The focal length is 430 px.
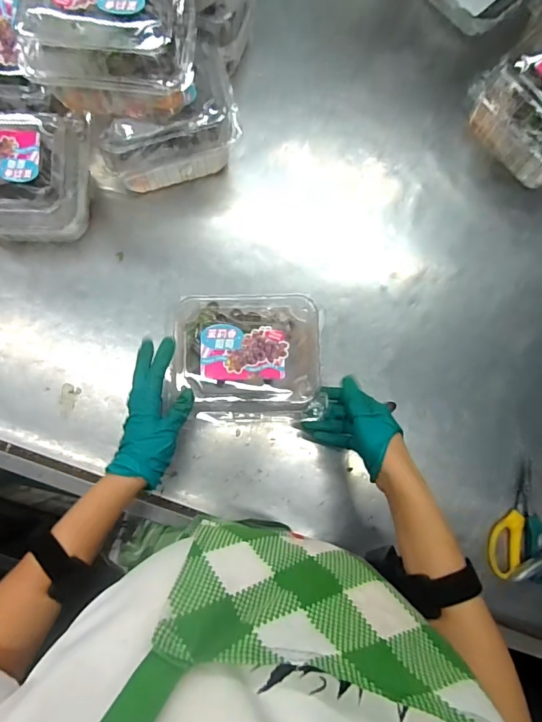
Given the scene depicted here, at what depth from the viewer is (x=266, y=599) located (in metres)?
0.222

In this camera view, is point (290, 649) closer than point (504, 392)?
Yes

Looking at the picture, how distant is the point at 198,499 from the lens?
0.541m

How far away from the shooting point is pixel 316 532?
54.6 cm

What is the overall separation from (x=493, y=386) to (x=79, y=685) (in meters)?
0.575

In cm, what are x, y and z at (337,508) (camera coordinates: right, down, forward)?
(8.2, 19.1, 56.2)

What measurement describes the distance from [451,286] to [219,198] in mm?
343

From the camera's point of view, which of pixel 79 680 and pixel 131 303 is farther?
pixel 131 303

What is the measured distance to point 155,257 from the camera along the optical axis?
59.0 cm

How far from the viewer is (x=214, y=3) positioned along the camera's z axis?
1.875 feet

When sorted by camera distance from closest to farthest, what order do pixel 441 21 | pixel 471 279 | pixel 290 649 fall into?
pixel 290 649
pixel 471 279
pixel 441 21

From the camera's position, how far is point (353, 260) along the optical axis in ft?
1.963

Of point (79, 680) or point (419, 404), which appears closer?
point (79, 680)

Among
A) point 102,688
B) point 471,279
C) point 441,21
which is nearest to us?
point 102,688

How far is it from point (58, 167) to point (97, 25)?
0.492ft

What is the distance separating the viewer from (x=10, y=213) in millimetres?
501

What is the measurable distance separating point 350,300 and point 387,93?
0.323 meters

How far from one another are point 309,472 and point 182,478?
0.535 feet

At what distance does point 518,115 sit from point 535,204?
126 mm

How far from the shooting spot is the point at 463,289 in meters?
0.623

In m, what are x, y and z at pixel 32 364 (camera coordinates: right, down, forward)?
(-0.317, 0.006, 0.550)

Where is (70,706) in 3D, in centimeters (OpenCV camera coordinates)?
(-8.1, 14.0, 16.4)

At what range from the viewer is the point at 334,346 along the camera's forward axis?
582 millimetres
